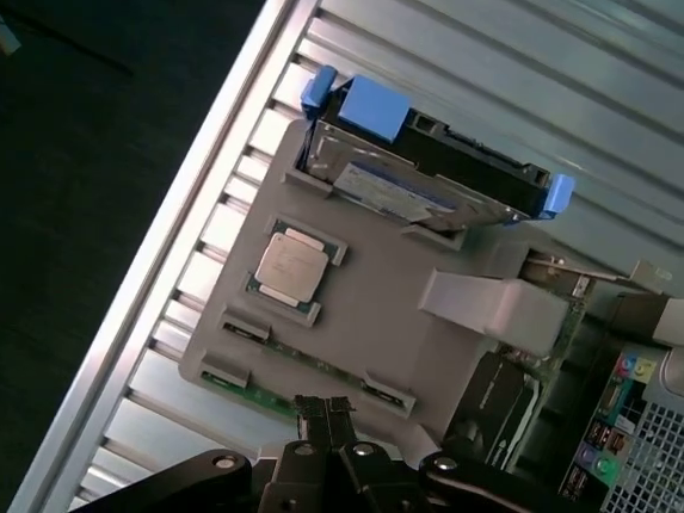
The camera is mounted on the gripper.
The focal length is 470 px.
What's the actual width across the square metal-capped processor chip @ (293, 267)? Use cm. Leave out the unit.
4.3
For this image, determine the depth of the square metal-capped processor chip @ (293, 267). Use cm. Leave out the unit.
32.8
